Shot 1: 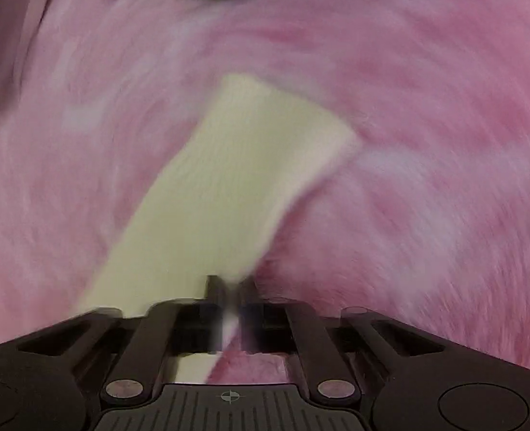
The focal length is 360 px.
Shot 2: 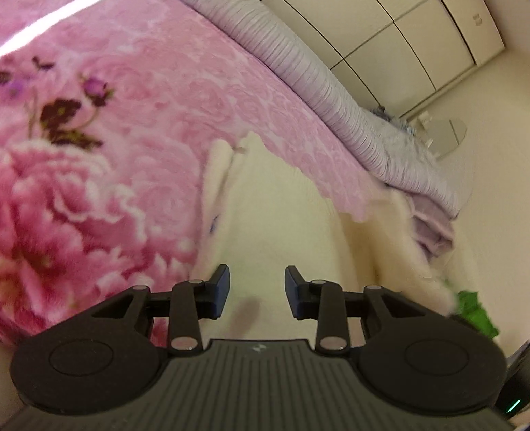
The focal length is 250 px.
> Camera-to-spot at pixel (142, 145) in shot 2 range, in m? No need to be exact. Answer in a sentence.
Measured from the camera, the spot at pixel (142, 145) in shot 2 is 0.21 m away.
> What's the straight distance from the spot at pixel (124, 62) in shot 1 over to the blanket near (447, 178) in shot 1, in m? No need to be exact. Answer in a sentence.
The actual distance between the spot at pixel (124, 62) in shot 1 and the blanket near (447, 178) in shot 1 is close to 0.22 m.
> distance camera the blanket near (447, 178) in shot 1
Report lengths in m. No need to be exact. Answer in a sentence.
The blanket near (447, 178) in shot 1 is at a depth of 0.12 m.
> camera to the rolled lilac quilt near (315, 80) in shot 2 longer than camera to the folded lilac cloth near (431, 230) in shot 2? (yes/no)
No.
